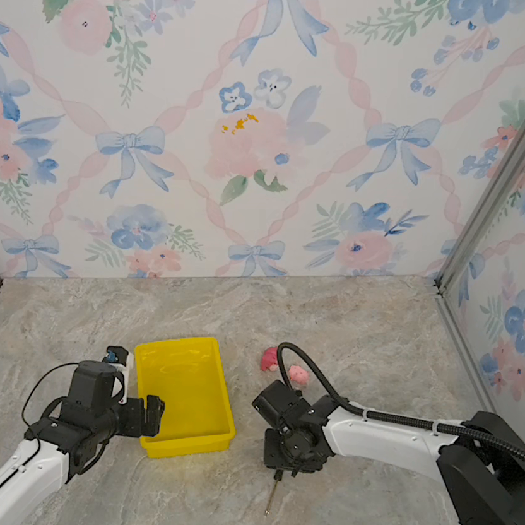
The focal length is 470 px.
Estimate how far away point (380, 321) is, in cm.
114.6
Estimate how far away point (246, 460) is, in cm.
92.8
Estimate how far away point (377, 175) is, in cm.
102.7
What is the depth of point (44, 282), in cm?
122.6
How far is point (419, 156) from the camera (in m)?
0.995
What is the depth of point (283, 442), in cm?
78.8
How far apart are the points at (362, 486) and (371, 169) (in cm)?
65.9
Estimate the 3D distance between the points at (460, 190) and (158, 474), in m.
0.898
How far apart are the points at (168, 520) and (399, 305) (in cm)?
75.9
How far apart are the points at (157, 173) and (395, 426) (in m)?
0.725
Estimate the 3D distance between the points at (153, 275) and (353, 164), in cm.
55.1
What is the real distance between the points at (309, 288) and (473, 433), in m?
0.731
